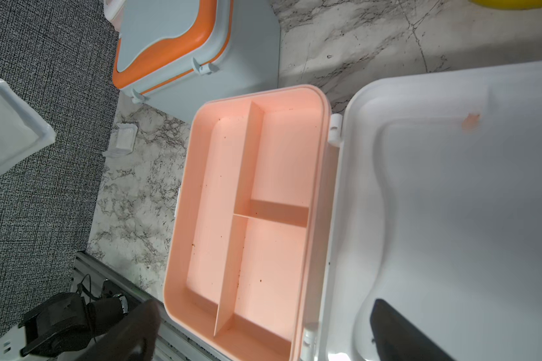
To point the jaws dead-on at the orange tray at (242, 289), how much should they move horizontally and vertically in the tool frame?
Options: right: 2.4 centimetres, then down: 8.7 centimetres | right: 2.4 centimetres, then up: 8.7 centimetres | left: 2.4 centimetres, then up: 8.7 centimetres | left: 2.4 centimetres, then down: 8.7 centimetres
left: 2.4 centimetres, then down: 8.7 centimetres
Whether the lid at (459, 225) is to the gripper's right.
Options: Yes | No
Yes
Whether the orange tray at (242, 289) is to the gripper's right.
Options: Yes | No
No
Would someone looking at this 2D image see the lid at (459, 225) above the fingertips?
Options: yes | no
yes
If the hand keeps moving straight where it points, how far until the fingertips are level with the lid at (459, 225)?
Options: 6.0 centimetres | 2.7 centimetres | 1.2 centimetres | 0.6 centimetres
6.0 centimetres
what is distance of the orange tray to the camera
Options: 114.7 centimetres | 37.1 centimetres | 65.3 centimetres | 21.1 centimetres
21.1 centimetres
